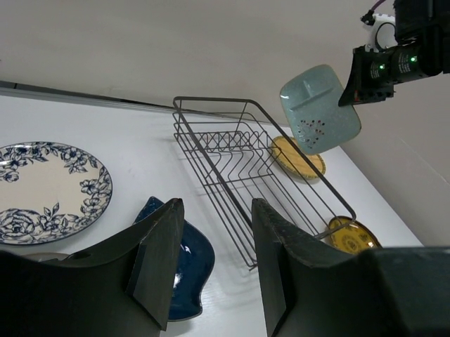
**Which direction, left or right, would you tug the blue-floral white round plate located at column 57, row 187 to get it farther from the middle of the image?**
Left.

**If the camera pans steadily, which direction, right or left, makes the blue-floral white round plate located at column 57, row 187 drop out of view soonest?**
Right.

